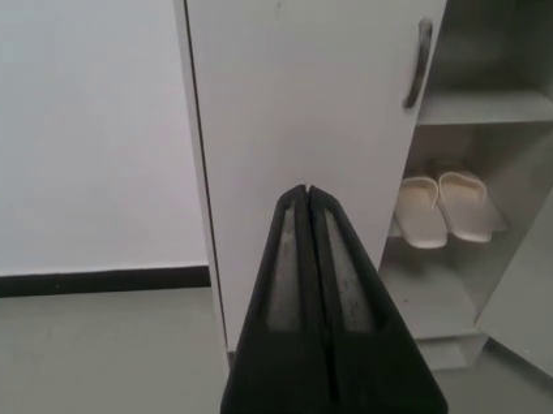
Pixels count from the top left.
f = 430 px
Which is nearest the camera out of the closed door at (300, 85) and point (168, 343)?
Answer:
The closed door at (300, 85) sits closer.
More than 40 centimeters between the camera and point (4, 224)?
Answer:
Yep.
